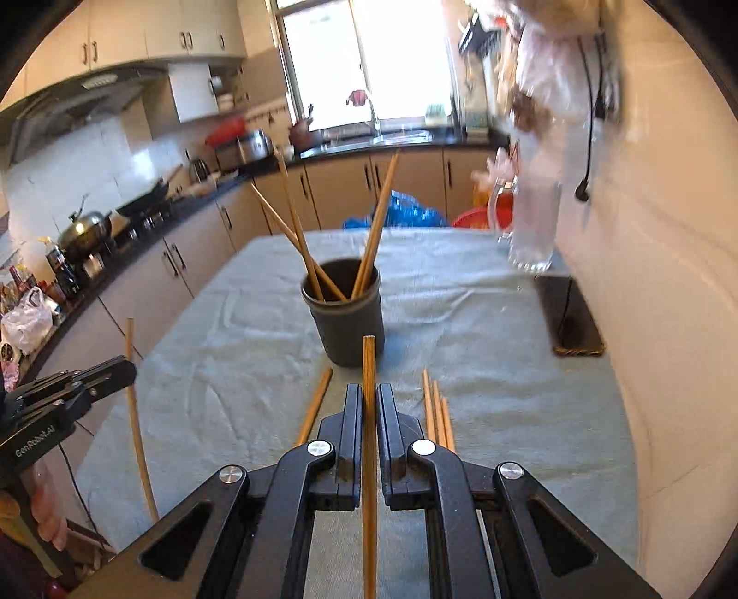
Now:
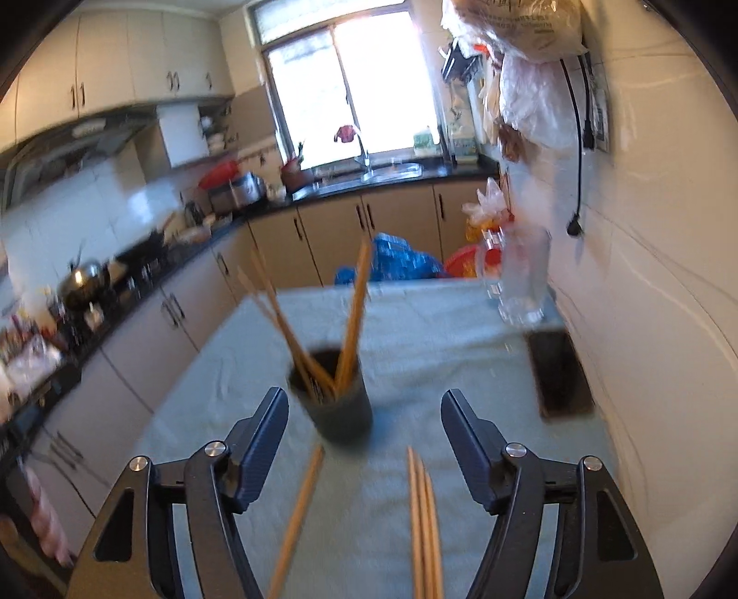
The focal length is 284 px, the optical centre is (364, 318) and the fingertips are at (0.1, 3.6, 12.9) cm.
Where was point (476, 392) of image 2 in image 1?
[489, 324]
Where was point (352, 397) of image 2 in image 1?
[367, 302]
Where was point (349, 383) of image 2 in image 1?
[366, 288]
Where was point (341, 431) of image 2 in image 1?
[351, 347]
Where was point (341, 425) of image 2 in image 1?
[354, 339]
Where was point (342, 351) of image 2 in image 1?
[361, 260]
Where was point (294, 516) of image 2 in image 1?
[298, 442]
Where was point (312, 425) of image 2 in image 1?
[321, 347]
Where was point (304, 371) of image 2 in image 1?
[318, 284]
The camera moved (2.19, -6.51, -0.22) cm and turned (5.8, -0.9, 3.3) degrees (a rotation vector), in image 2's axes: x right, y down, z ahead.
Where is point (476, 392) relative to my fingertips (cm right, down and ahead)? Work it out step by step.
Match in image 1: (489, 324)
Lens distortion: too large to triangulate
Depth ≈ 34.2 cm
Right of the camera ≈ 14.7 cm
Down from the camera ≈ 9.7 cm
From the fingertips = (right, down, depth) - fingertips = (14.7, 9.7, 34.2) - (0.1, 3.6, 12.9) = (14.6, 6.1, 21.3) cm
Would closing now pinch that exact spot? no
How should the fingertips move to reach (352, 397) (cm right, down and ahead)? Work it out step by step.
Match in image 1: (367, 302)
Lens distortion: small
With the camera's turn undone = (367, 302) rotated by (-5.8, 0.9, -3.3) degrees = (371, 330)
Disparity in y = 330 - 397 = -67 px
Pixels from centre = 330 - 318 = 12 px
Depth = (focal length * move down - pixels from centre * move ahead) / disparity = (284 * (-6.51) - 12 * (-0.22)) / (-67) = (-1848.84 - (-2.64)) / (-67) = -1846.2 / (-67) = 27.6 cm
Right of the camera ≈ -1.2 cm
Down from the camera ≈ 7.9 cm
From the fingertips = (right, down, depth) - fingertips = (-1.2, 7.9, 27.6) - (0.1, 3.6, 12.9) = (-1.3, 4.3, 14.7) cm
Would closing now pinch that exact spot? no
